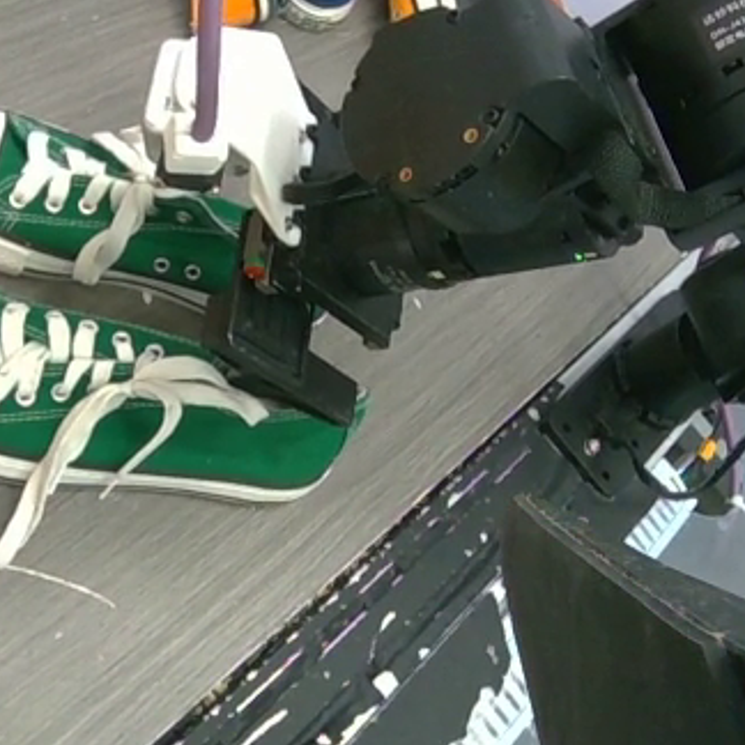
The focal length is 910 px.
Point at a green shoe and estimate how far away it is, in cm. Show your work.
Position in the image: (24, 194)
Opposite edges: (47, 275), (70, 134)
Size in pixels = √((70 - 47)² + (275 - 134)²) = 143 px
Real size ≈ 7.6 cm
Distance from the camera = focal length · real size / size in pixels = 910 · 7.6 / 143 = 48.4 cm
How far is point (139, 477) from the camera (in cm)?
45.2
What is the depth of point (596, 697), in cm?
11.0
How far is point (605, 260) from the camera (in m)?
0.687
